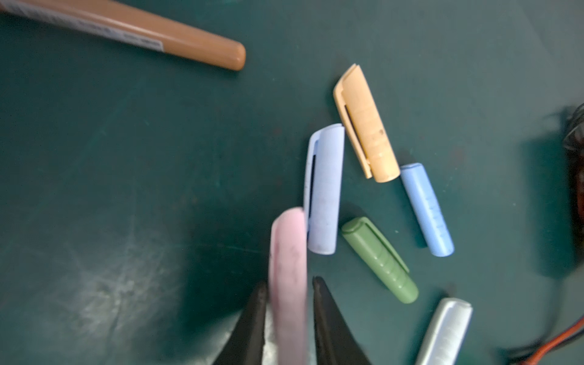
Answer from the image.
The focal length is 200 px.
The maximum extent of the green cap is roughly 5.8 centimetres.
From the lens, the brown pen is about 7.1 centimetres away.
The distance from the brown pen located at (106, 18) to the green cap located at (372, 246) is 14.1 centimetres.
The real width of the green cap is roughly 1.8 centimetres.
